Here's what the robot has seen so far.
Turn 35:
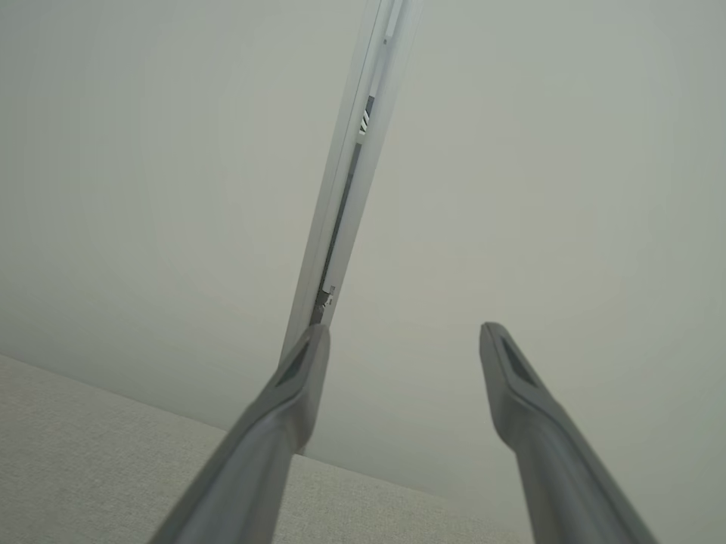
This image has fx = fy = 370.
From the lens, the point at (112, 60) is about 0.58 m away.
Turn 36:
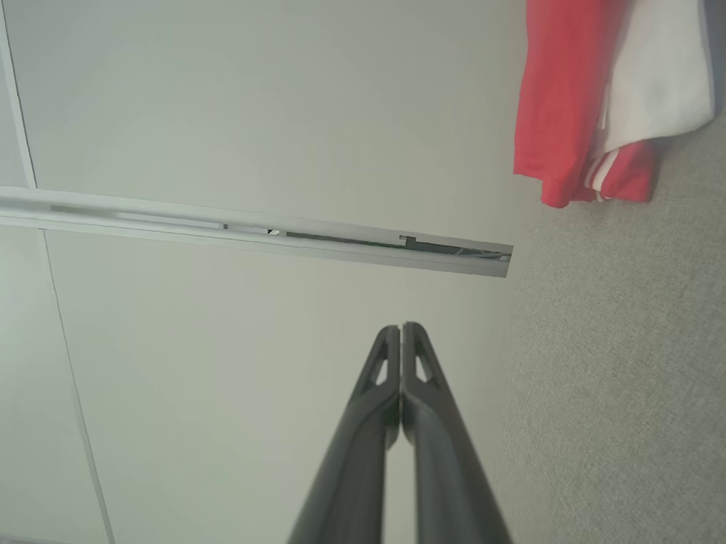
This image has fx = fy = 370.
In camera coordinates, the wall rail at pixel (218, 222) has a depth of 0.79 m.
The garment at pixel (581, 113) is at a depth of 0.24 m.
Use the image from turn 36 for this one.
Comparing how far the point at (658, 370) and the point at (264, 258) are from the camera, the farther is the point at (264, 258).
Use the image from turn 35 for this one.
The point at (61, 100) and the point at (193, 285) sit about 0.33 m from each other.
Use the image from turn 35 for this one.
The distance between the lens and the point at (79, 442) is 0.38 m.
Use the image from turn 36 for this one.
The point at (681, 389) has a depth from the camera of 0.16 m.
